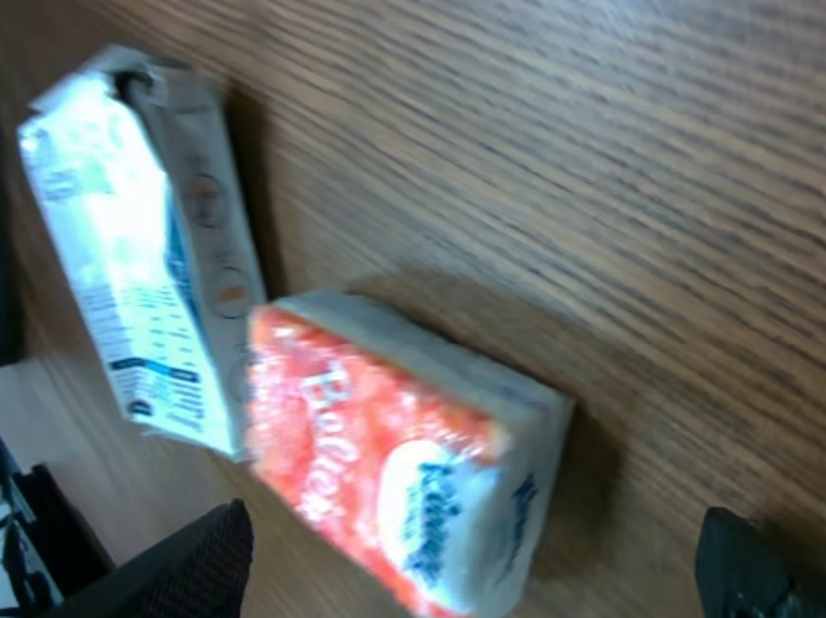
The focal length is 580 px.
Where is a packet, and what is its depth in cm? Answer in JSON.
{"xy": [404, 432], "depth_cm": 10.9}
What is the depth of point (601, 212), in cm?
10.6
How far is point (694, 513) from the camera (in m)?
0.11
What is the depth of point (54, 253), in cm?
29.3
